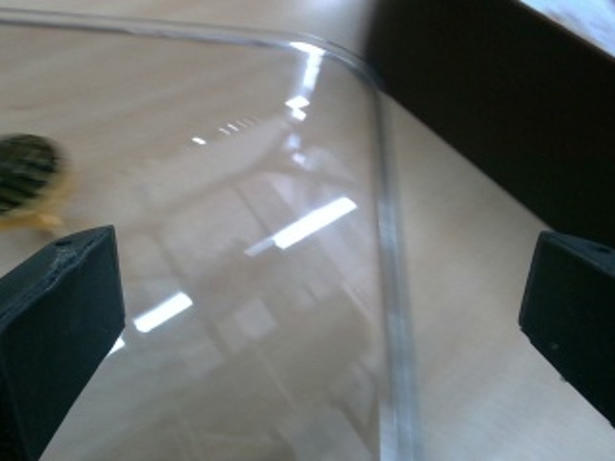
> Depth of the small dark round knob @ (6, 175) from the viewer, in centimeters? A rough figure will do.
12 centimeters
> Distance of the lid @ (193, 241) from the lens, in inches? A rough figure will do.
6 inches
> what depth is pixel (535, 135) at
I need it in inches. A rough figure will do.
6 inches
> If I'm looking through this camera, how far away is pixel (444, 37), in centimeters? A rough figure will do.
16 centimeters
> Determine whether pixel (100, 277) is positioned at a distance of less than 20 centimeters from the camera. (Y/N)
Y
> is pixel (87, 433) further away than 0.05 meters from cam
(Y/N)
Y
